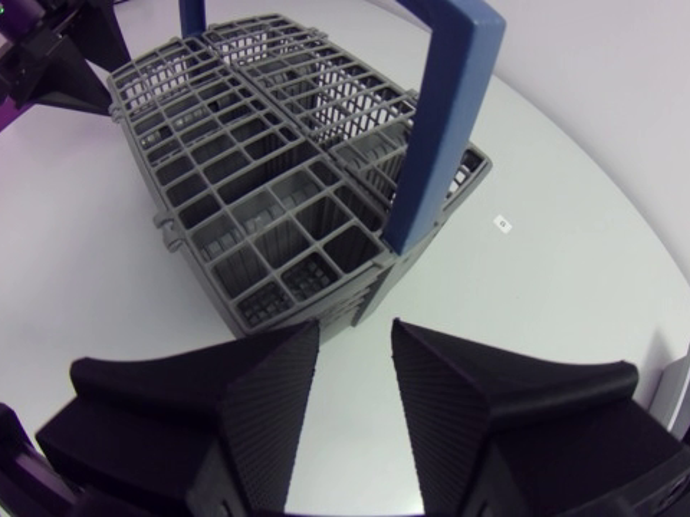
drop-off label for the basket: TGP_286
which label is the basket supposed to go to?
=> TGP_286
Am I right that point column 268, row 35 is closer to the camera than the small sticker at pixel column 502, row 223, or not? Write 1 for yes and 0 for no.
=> 1
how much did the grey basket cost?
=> Can't tell from a photo.
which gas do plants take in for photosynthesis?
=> Carbon dioxide
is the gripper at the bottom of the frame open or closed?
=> It's open, with a gap between the two black fingers.
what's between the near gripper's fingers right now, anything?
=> Nothing, the gap between its fingers is empty.
